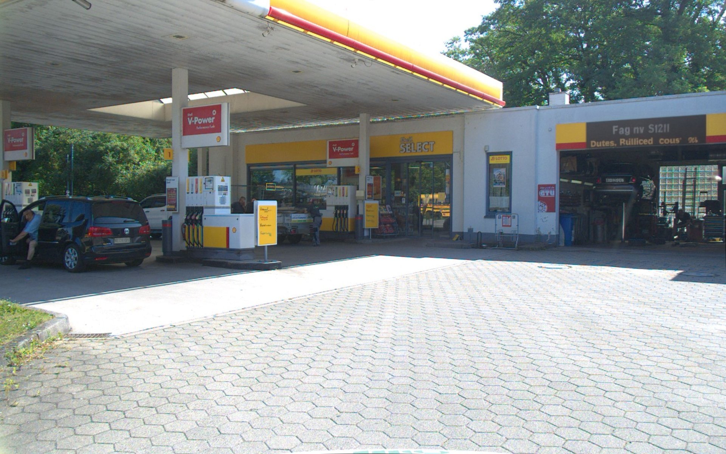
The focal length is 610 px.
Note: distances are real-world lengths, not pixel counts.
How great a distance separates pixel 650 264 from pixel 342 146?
12426 mm

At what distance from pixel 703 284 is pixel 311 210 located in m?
13.1

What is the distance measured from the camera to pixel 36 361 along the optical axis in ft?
20.0

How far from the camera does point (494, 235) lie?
2133 centimetres

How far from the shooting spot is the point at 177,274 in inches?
513

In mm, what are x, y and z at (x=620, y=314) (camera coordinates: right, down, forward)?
(3549, 1232, 8603)

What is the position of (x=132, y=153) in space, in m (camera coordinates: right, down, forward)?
(-13.71, -3.84, 35.34)

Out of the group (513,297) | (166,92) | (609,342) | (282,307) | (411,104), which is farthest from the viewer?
(411,104)

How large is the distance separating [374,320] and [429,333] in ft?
3.67

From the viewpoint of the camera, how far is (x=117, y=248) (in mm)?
13374

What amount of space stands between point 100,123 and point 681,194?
2499 centimetres

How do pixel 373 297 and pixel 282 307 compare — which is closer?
pixel 282 307

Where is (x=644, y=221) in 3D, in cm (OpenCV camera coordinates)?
(1167, -9, 2581)

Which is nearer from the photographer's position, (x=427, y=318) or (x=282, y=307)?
(x=427, y=318)

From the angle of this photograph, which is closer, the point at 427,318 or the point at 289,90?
the point at 427,318

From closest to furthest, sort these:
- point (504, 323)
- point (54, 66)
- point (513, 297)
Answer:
point (504, 323) < point (513, 297) < point (54, 66)

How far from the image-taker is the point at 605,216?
25737 millimetres

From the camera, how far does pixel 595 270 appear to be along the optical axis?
13.4 meters

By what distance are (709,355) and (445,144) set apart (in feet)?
54.8

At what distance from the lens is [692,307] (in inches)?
360

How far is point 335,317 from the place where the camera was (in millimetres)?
8595

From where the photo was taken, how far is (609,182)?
859 inches

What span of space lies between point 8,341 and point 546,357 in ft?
18.3
